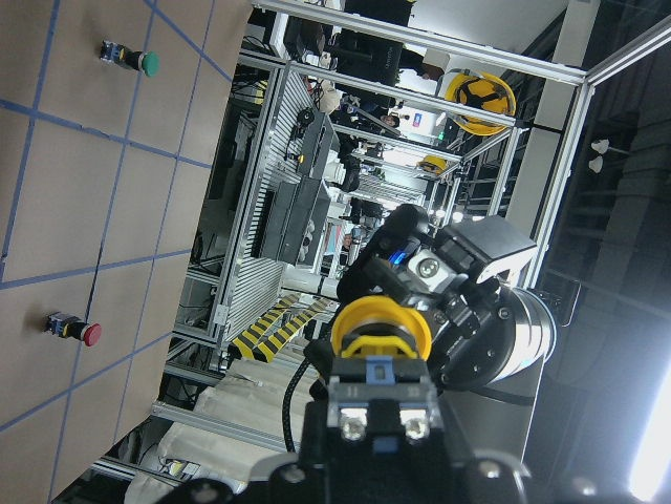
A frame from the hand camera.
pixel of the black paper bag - not found
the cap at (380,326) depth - 7.5 inches
